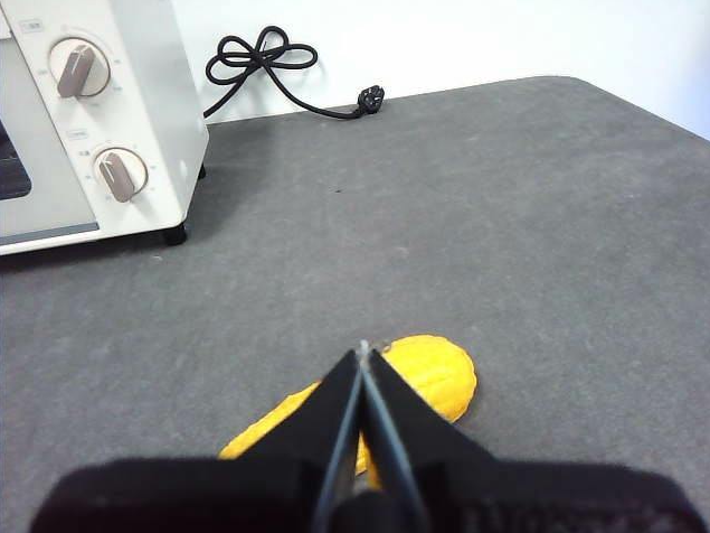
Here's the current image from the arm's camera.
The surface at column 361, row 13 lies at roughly 69.3cm from the camera.
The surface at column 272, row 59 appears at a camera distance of 69.0cm.
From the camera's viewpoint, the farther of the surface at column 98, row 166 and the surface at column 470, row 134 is the surface at column 470, row 134.
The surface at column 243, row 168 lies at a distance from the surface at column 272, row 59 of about 20.7cm.
